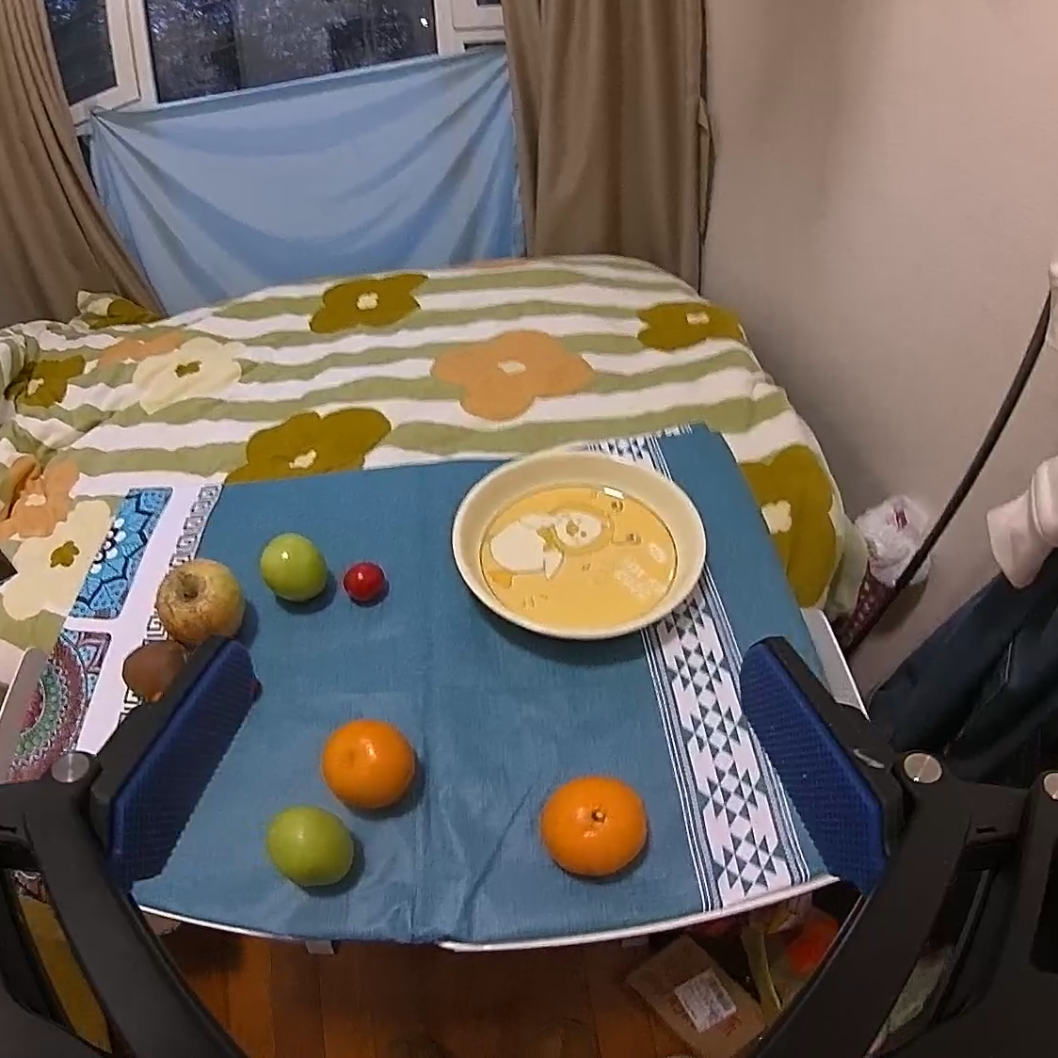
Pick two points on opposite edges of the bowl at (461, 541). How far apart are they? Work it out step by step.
Real size ~ 20.0 cm
Edges: (453, 538), (705, 553)
Size in pixels = sqrt((705 - 453)**2 + (553 - 538)**2) = 252 px
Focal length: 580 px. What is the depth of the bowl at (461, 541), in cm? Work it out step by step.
Depth = focal length * real size / size in pixels = 580 * 20.0 / 252 = 46.0 cm
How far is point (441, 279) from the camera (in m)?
1.312
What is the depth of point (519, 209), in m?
1.598
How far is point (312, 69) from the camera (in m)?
1.258
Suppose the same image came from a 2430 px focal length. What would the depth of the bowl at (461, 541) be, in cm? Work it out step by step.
Depth = focal length * real size / size in pixels = 2430 * 20.0 / 252 = 192.9 cm
